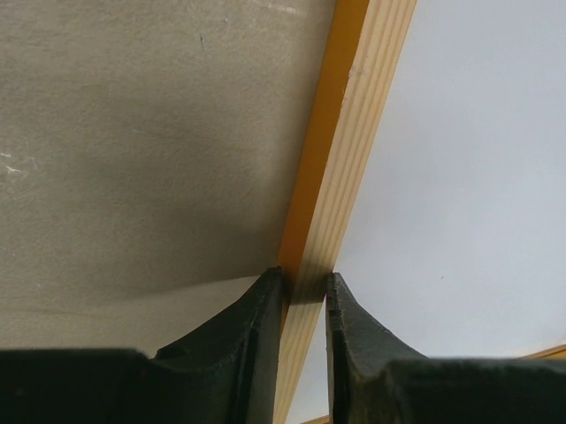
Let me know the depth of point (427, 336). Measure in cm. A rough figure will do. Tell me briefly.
Looks like 22 cm.

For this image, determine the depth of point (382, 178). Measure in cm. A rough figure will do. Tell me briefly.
Somewhere near 15 cm.

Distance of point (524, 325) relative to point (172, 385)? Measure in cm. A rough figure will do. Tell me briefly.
~29 cm

